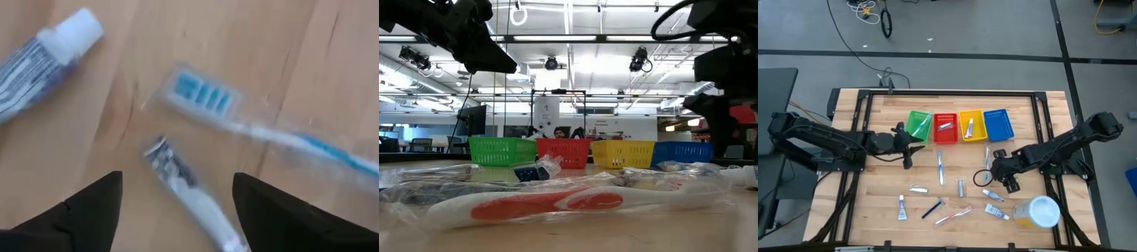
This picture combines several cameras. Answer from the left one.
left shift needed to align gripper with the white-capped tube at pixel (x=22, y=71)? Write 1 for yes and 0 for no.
1
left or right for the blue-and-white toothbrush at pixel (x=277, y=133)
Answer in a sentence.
Relative to my fingers, the blue-and-white toothbrush at pixel (x=277, y=133) is on my right.
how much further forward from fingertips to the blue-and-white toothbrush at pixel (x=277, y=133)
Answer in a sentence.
Only counting the approach direction, the blue-and-white toothbrush at pixel (x=277, y=133) is forward of the fingertip plane by 32mm.
